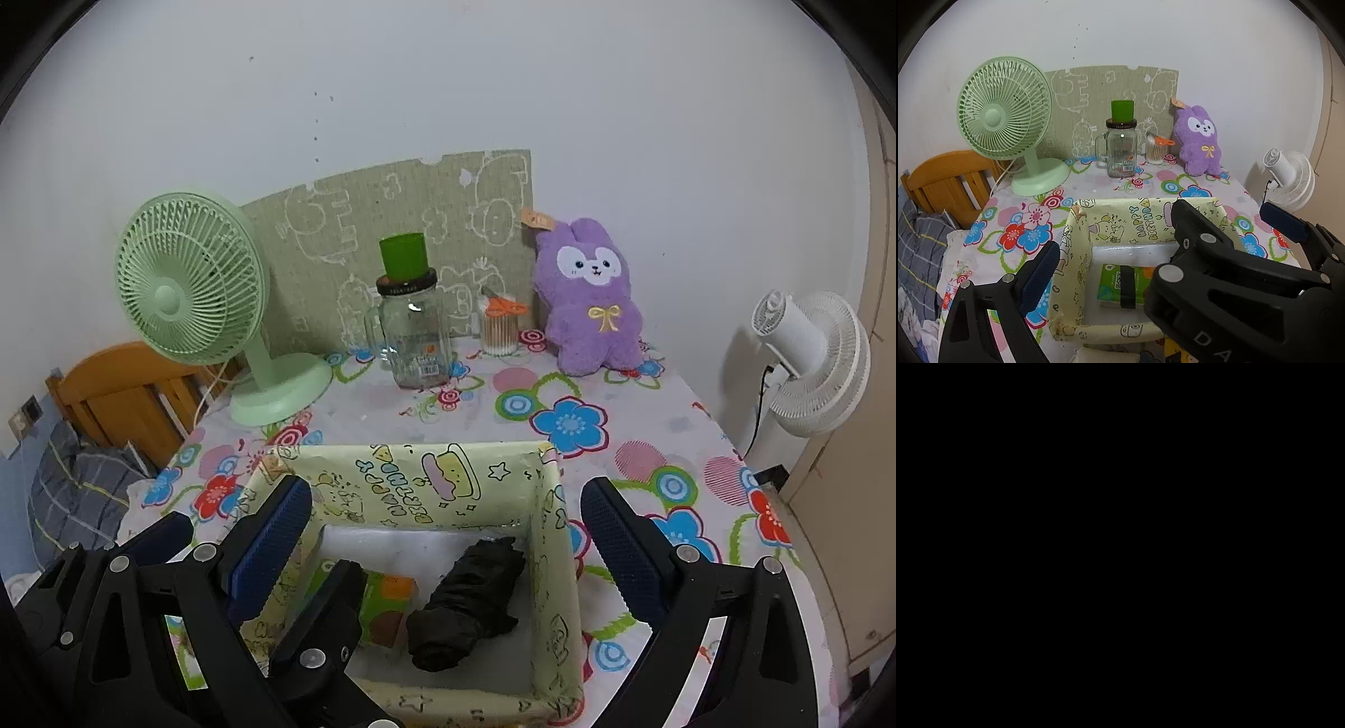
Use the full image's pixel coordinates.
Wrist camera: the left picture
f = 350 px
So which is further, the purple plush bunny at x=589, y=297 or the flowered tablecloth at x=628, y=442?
the purple plush bunny
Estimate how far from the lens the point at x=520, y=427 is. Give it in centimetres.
35.1 cm
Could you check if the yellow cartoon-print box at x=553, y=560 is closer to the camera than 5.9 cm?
no
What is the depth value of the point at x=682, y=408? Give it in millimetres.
326 mm
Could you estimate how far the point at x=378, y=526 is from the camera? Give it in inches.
9.7 in
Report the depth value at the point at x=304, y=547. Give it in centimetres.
22.7 cm
